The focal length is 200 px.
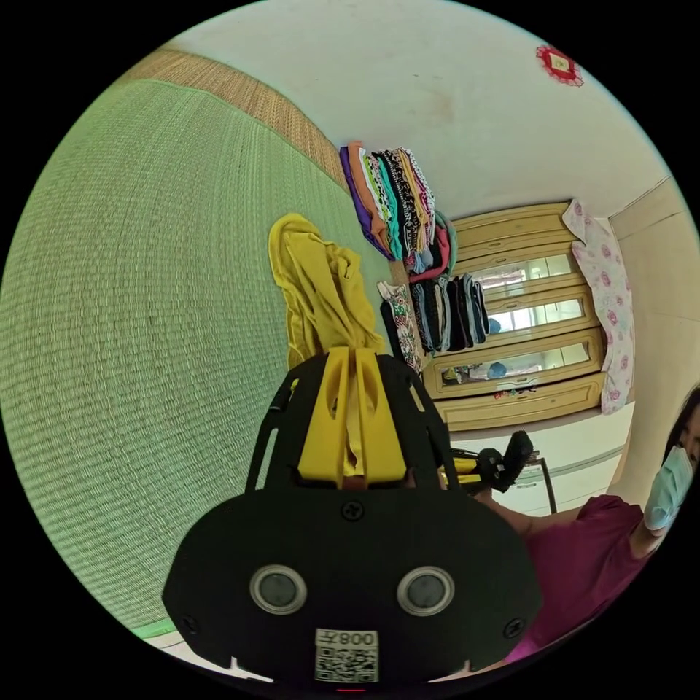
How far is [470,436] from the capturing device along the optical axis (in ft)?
6.243

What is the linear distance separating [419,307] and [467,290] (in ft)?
1.264

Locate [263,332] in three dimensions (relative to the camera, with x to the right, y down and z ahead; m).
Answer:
(-0.137, -0.034, 0.290)

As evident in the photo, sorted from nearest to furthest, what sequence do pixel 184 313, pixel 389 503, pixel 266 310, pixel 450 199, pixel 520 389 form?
pixel 389 503, pixel 184 313, pixel 266 310, pixel 450 199, pixel 520 389

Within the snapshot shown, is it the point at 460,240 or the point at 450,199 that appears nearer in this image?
the point at 450,199

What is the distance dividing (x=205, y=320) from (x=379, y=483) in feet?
0.850

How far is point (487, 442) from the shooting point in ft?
5.615

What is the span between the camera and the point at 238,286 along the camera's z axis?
0.260m

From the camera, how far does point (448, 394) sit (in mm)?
1986

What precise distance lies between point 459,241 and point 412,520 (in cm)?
223.8

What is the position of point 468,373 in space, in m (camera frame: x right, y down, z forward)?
(1.160, 0.188, 1.887)

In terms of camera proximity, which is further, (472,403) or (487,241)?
(472,403)

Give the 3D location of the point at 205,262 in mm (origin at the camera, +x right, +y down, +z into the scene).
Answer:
(-198, -123, 213)

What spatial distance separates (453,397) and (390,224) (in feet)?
5.899

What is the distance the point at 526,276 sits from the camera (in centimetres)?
147.9

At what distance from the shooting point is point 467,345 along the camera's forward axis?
1362 mm

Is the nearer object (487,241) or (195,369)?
(195,369)

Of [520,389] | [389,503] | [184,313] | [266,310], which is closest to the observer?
[389,503]

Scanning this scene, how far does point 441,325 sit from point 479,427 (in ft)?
4.356

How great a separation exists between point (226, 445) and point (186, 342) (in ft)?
0.426

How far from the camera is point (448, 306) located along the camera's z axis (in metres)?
1.357

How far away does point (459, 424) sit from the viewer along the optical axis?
1972mm

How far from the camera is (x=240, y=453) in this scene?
218 millimetres
